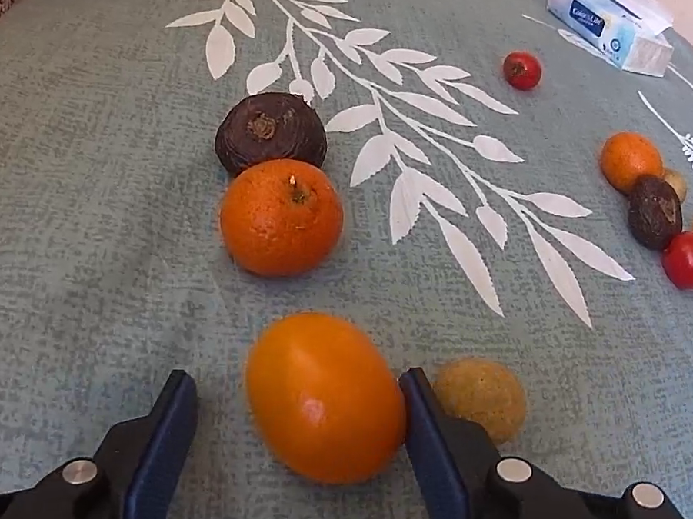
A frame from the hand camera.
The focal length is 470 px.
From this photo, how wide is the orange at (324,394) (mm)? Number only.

34

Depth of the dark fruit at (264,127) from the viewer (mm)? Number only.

172

